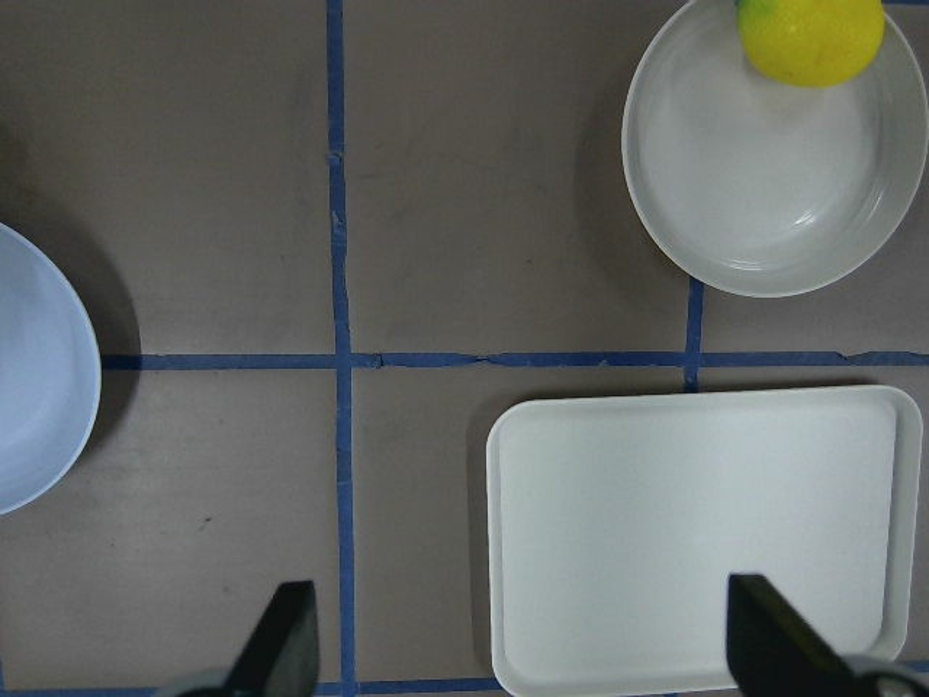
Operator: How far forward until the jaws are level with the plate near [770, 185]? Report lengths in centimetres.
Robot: Approximately 30.3 centimetres.
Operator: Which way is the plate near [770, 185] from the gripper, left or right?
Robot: Right.
